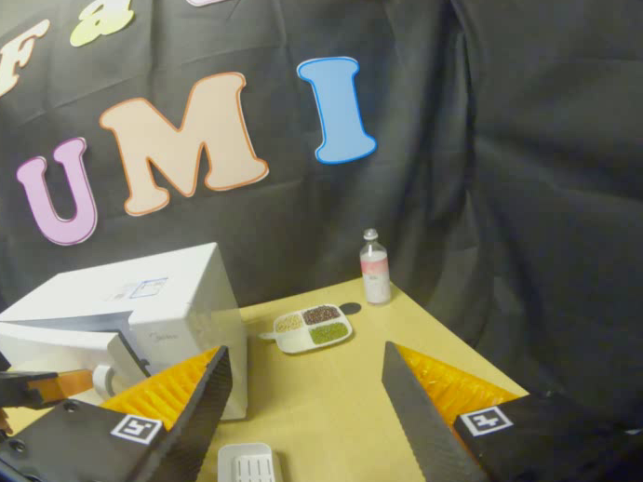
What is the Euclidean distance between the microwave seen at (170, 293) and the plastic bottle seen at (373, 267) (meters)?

About 0.416 m, straight-line.

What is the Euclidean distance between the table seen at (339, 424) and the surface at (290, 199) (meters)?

About 0.555 m, straight-line.

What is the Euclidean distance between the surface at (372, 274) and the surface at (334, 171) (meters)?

About 0.297 m, straight-line.

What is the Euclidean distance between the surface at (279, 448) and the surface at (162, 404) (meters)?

About 0.368 m, straight-line.

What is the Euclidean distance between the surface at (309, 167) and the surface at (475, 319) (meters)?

About 0.773 m, straight-line.

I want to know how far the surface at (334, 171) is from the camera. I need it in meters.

Its depth is about 0.712 m.

